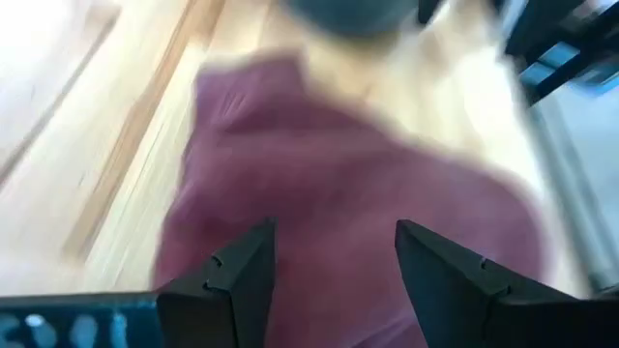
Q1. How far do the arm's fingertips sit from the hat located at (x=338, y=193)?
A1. Measured from the fingertips, the hat located at (x=338, y=193) is 7.2 centimeters away.

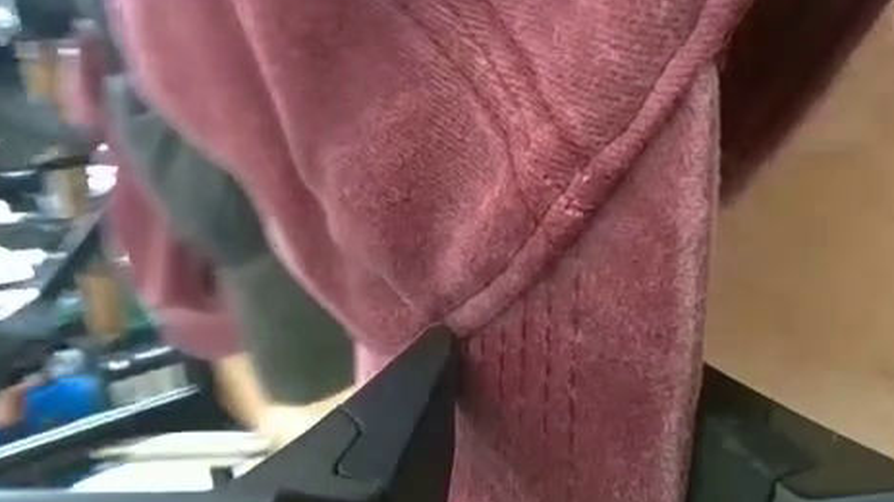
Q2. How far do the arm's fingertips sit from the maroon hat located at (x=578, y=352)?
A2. Measured from the fingertips, the maroon hat located at (x=578, y=352) is 2.4 centimeters away.

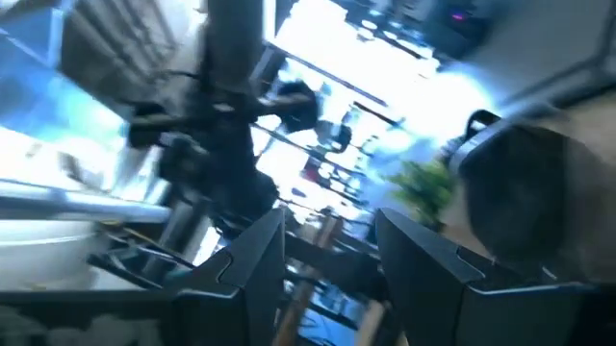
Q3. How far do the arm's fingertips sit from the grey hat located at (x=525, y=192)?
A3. Measured from the fingertips, the grey hat located at (x=525, y=192) is 33.6 centimeters away.

